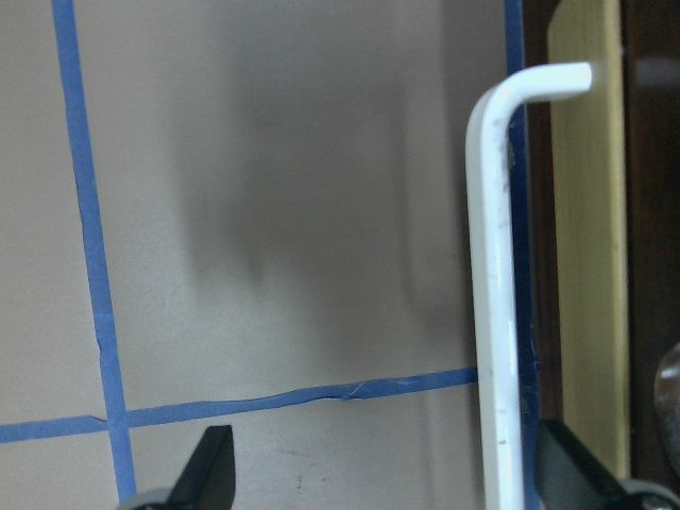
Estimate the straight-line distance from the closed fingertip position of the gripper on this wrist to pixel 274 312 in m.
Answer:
0.133

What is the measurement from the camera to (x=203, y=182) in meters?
0.267

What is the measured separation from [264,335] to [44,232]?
0.127 m

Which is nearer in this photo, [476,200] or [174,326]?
[476,200]

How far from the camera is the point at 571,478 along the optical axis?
122 mm

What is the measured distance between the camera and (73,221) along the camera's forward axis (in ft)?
0.849

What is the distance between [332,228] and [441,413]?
133 millimetres

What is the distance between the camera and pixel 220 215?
27.0cm

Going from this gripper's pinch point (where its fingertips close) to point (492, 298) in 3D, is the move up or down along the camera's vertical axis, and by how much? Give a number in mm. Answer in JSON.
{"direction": "up", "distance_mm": 46}

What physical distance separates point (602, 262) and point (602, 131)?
0.130 feet

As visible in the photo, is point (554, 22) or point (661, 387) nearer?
point (661, 387)

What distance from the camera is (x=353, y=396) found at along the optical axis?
29.3 cm

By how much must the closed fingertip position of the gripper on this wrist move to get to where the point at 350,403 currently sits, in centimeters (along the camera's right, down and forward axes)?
(-0.8, 3.0, 13.3)

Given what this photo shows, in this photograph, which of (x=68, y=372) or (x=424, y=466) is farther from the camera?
(x=424, y=466)

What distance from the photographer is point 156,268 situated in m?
0.268

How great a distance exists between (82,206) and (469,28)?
0.235 m

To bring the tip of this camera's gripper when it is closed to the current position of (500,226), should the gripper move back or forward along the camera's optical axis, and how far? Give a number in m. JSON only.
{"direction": "back", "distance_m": 0.029}

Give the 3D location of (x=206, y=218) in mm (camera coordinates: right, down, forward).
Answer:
(-74, -21, 269)

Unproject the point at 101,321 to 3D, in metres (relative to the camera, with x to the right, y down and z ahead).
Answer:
(-0.130, 0.035, 0.266)

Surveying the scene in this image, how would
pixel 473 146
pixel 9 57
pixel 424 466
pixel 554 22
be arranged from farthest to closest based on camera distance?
pixel 424 466, pixel 9 57, pixel 554 22, pixel 473 146

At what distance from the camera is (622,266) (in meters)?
0.143

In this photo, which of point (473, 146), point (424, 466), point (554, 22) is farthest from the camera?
point (424, 466)

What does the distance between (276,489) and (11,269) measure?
0.626ft

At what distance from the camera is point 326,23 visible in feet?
0.881

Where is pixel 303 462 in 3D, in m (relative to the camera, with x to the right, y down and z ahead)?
(-0.023, 0.122, 0.292)

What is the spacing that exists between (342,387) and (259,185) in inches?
4.99

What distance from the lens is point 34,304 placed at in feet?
0.852
